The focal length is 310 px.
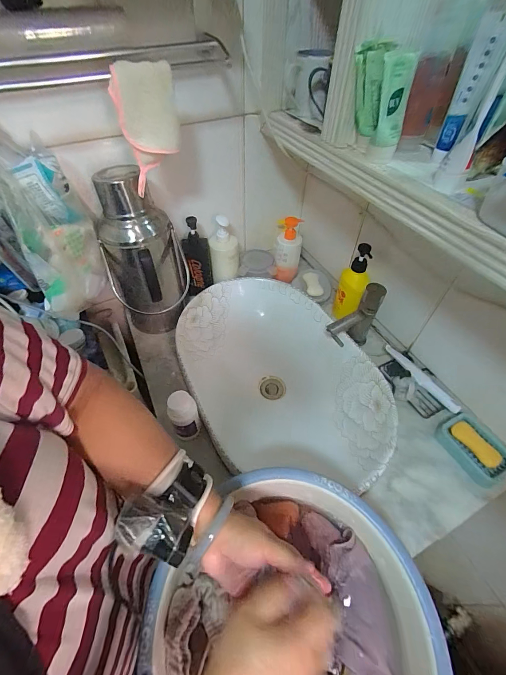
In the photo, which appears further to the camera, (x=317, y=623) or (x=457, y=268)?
(x=457, y=268)

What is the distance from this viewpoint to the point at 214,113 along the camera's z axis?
62.7cm

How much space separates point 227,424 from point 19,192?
2.079ft

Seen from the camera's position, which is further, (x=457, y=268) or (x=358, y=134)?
(x=457, y=268)

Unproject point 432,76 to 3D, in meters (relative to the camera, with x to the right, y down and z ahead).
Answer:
(0.266, -0.390, 0.438)

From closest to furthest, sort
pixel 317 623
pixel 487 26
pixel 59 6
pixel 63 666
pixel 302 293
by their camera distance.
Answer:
pixel 63 666 < pixel 317 623 < pixel 487 26 < pixel 59 6 < pixel 302 293

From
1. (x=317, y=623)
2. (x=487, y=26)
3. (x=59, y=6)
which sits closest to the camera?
(x=317, y=623)

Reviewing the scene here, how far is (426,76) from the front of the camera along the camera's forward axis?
434mm

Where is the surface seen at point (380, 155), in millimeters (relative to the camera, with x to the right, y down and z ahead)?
(199, -289, 470)

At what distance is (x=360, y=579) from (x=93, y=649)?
0.338 m

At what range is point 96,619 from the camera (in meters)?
0.311

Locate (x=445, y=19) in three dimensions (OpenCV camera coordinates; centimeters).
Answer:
(25.1, -41.8, 38.1)

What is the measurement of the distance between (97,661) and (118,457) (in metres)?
0.179

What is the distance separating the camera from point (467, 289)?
0.572 metres

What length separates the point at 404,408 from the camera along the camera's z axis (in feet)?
2.324

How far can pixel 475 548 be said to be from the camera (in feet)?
2.489

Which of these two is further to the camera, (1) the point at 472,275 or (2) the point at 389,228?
(2) the point at 389,228

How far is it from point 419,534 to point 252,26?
3.877 ft

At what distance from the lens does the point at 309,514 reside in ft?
1.705

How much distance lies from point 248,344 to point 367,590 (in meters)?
0.563

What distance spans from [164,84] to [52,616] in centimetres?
65.3

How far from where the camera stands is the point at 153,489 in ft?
1.125

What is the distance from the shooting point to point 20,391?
0.823ft
